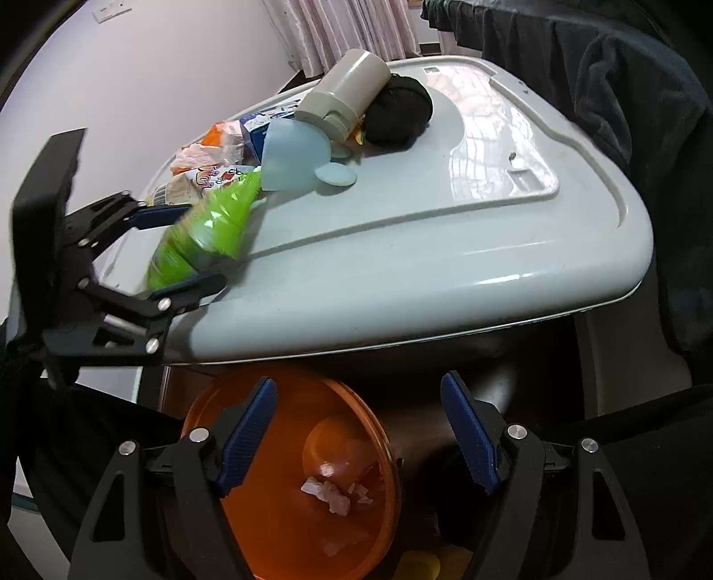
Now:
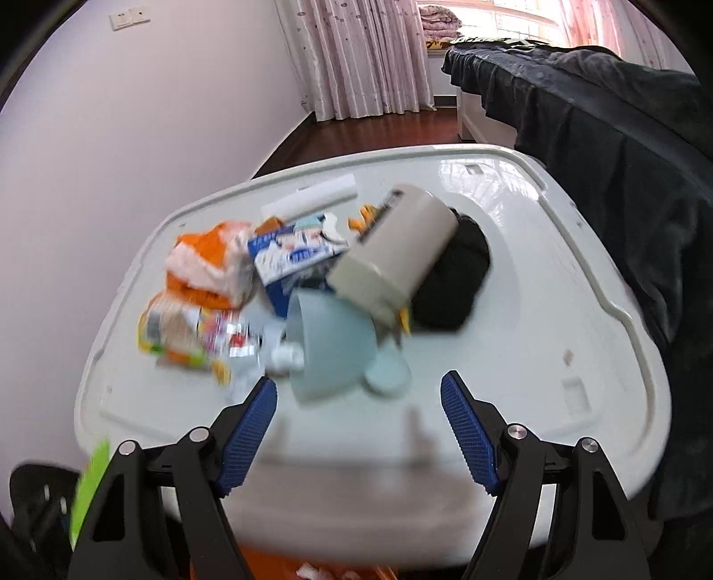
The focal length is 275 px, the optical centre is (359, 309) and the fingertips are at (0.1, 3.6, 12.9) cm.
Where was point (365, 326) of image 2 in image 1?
[321, 139]
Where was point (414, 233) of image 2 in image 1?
[353, 72]
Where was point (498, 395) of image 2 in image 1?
[444, 178]
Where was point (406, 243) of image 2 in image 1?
[348, 78]
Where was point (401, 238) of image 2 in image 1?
[346, 74]
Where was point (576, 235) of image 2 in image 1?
[522, 97]
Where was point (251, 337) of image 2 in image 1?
[238, 173]
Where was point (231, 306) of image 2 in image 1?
[225, 165]
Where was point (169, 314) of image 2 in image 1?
[173, 181]
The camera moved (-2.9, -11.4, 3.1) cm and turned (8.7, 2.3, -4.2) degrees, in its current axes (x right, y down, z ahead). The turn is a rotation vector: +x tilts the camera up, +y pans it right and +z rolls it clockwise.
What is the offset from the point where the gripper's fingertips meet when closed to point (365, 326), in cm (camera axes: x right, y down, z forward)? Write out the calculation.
Same point in image 1: (321, 139)
Lens distortion: too large to triangulate
Estimated depth ≈ 15.8 cm
Right of the camera = (x - centre x) × depth / focal length = (365 - 359) × 15.8 / 275 = 0.3 cm
Down from the camera = (y - centre y) × depth / focal length = (326 - 309) × 15.8 / 275 = 1.0 cm
From the fingertips = (right, down, depth) - fingertips = (0.3, 1.0, 15.8) - (0.1, 3.6, 12.9) = (0.2, -2.6, 2.9) cm
Would closing now pinch that exact spot? no
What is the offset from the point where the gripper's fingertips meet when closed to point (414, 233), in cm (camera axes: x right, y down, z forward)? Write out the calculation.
Same point in image 1: (353, 72)
Lens distortion: too large to triangulate
Estimated depth ≈ 14.3 cm
Right of the camera ≈ 3.0 cm
Down from the camera ≈ -4.1 cm
From the fingertips = (right, down, depth) - fingertips = (3.0, -4.1, 14.3) - (0.1, 3.6, 12.9) = (2.9, -7.7, 1.4) cm
Would closing now pinch that exact spot? no
